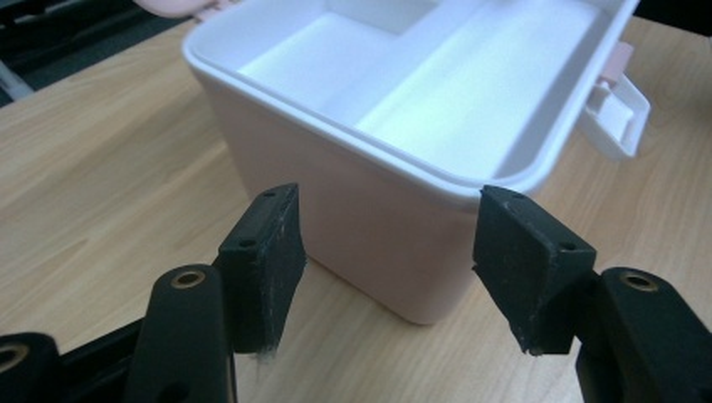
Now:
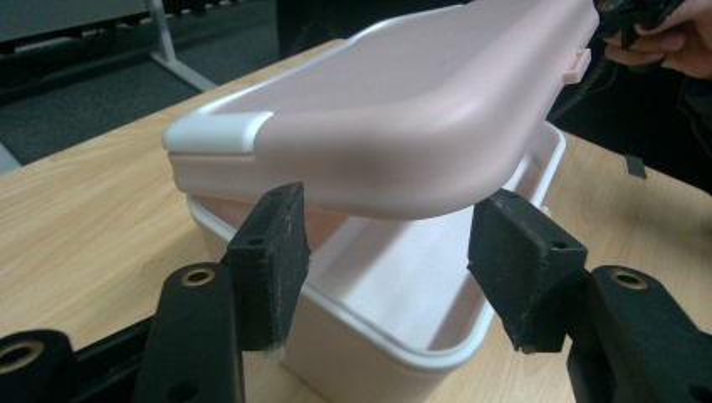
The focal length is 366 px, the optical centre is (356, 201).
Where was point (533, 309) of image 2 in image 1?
on the gripper
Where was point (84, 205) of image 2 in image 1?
[105, 120]
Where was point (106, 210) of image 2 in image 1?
[127, 124]
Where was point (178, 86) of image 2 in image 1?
hidden
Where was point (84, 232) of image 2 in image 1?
[107, 145]
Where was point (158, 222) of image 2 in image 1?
[179, 132]
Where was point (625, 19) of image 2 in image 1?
out of view
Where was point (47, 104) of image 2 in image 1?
[82, 62]
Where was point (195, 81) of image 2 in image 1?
hidden
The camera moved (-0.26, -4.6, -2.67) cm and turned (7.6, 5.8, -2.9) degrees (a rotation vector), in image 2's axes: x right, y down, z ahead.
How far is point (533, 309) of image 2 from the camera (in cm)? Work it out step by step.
Same point in image 1: it moves with the camera, so can't triangulate
Depth by eye ≈ 7.5 cm
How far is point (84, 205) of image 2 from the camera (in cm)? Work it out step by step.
Same point in image 1: (105, 120)
Lens distortion: small
Corrected for the turn = (105, 120) rotated by (-7.6, -5.8, 2.9) degrees = (57, 151)
Disparity in y = 151 - 205 = -54 px
Pixels from centre = 151 - 201 = -50 px
Depth = (focal length · move down - pixels from centre · move ahead) / disparity = (366 · (-4.6) - (-50) · (-2.67)) / (-54) = (-1683.6 - 133.5) / (-54) = -1817.1 / (-54) = 33.6 cm
